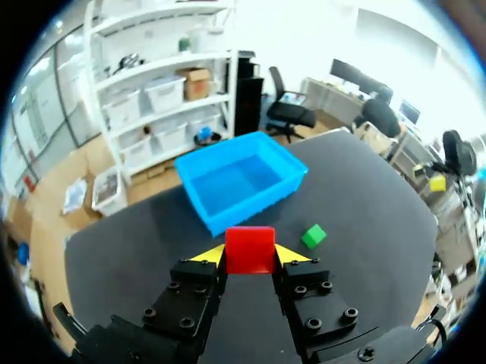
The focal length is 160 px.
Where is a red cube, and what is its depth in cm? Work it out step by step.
Location: (250, 244)
Endpoints: (225, 250), (275, 250)
Apparent size = 275 - 225 = 50 px
Actual size ≈ 3.3 cm
Distance from the camera = focal length × actual size / apparent size = 160 × 3.3 / 50 = 10.6 cm
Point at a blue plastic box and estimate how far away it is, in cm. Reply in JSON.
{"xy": [238, 176], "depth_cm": 38.1}
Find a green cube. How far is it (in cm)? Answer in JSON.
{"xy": [314, 235], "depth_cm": 26.6}
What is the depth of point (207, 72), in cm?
99.3
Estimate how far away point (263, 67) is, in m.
1.68
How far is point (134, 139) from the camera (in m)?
1.10
